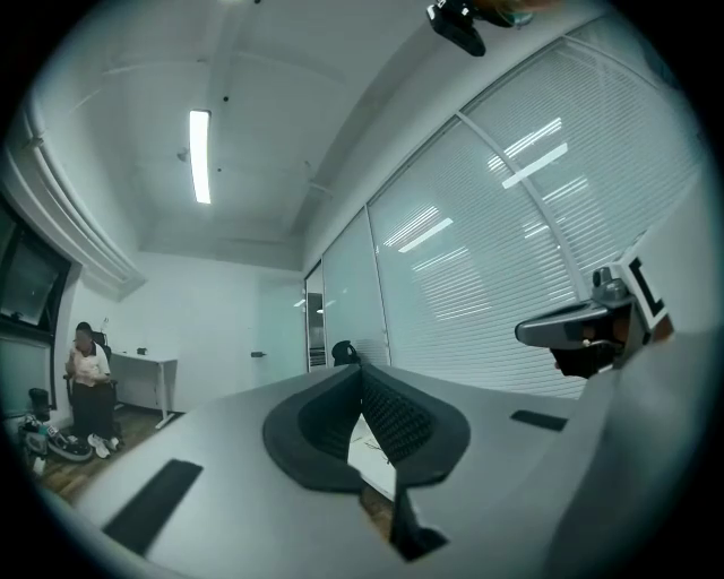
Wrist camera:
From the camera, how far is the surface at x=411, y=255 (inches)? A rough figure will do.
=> Approximately 45 in.
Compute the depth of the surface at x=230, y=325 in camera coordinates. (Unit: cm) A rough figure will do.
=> Approximately 227 cm.
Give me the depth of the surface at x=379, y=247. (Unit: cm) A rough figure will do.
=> Approximately 143 cm.
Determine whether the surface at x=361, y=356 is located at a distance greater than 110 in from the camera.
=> No.
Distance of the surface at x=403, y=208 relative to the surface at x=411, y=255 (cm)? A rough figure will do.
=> Approximately 41 cm.
